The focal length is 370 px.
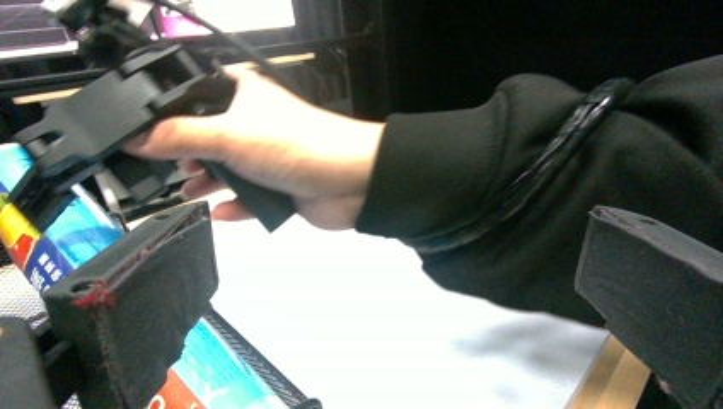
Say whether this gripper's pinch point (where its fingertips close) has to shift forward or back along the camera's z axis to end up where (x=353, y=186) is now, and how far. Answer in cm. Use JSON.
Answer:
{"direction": "forward", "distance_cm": 7.7}

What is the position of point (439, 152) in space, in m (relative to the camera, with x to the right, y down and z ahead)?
(0.038, -0.026, 0.181)

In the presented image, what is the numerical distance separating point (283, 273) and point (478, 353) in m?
0.198

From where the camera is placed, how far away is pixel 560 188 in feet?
0.575

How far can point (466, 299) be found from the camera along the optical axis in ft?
1.022

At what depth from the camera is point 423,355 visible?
26.3cm

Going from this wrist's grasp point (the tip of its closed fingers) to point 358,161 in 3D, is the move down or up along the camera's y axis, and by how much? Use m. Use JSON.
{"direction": "up", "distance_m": 0.030}

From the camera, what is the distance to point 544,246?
17.9 centimetres

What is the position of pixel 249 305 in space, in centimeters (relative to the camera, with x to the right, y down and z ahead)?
(-10.0, 9.0, 32.8)

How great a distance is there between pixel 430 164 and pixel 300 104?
80 mm

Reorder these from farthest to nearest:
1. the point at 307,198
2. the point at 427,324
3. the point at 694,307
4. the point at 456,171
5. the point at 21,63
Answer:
the point at 21,63 > the point at 427,324 > the point at 307,198 > the point at 456,171 > the point at 694,307

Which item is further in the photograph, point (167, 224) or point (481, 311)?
point (481, 311)

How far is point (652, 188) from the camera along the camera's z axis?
0.542 ft

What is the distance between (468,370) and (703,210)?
160 mm

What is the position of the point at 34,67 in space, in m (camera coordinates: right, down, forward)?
(-1.188, -0.501, 1.336)

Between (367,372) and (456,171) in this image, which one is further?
(367,372)

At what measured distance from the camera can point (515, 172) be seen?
178 mm

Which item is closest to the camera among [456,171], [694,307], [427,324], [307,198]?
[694,307]

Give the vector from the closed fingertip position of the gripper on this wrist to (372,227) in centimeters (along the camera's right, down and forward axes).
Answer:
(-0.4, 0.5, 8.7)

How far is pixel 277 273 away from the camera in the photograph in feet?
1.218

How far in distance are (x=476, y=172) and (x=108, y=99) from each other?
184mm

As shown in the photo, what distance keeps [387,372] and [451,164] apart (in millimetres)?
156

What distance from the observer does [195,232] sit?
0.266 ft

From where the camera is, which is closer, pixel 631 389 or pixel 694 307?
pixel 694 307

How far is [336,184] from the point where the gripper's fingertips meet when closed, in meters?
0.082

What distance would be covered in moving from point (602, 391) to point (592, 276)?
7.70 inches

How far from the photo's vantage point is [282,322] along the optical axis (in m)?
0.306
